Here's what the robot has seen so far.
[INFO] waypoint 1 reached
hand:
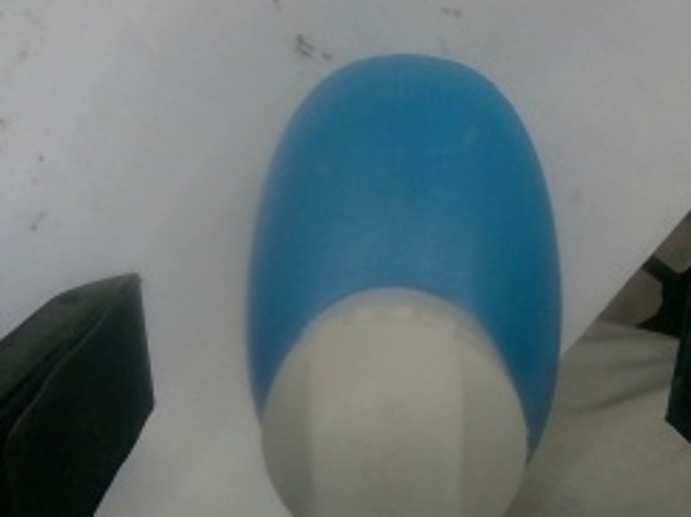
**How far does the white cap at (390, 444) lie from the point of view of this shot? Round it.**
6 centimetres.

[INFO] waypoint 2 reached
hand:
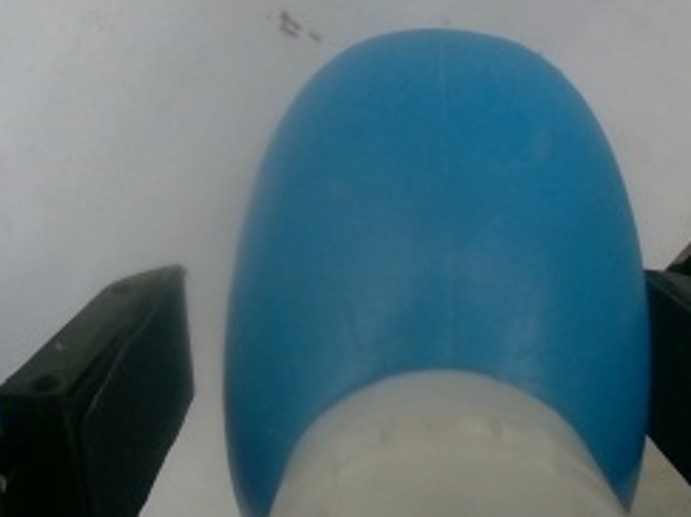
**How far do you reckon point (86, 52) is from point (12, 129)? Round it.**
4 centimetres.

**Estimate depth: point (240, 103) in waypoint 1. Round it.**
25 centimetres.

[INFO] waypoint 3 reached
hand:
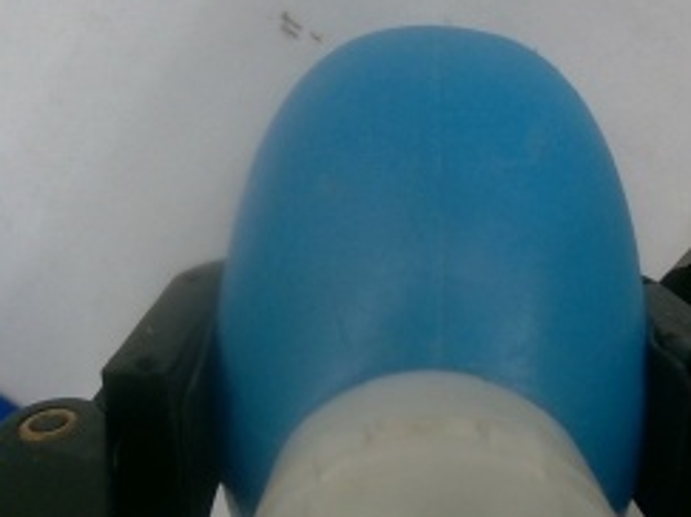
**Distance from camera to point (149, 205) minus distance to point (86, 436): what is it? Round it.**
17 centimetres.

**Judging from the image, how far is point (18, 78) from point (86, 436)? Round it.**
20 centimetres.

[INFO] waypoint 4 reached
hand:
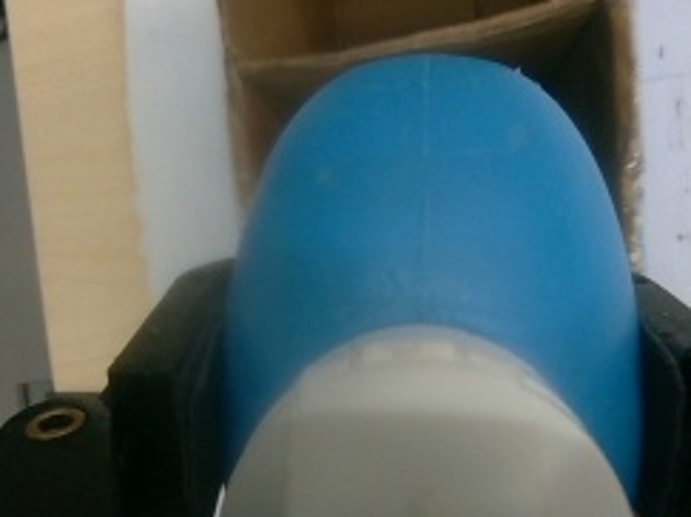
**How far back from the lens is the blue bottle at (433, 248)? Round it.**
7 centimetres.

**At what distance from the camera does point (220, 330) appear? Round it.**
9 centimetres.

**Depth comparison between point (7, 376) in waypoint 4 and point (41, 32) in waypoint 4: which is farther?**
Point (7, 376) in waypoint 4.

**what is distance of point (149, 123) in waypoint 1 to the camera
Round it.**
26 centimetres.

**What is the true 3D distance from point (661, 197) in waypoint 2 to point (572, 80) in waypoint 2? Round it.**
5 centimetres.

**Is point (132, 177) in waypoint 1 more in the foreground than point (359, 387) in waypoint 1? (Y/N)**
N.

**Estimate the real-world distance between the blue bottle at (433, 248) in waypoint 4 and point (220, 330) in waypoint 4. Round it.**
3 centimetres.

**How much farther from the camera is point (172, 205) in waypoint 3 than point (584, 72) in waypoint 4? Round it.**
7 centimetres.

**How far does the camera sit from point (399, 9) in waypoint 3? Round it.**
21 centimetres.

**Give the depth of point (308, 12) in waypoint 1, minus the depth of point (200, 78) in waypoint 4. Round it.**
-11 centimetres.

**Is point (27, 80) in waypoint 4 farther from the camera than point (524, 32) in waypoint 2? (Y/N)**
Y.

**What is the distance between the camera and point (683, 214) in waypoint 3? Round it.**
22 centimetres.

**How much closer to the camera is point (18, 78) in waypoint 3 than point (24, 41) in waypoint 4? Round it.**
16 centimetres.

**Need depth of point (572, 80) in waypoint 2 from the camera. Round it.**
21 centimetres.

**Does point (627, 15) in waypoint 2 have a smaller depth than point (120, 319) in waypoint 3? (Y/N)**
Y.

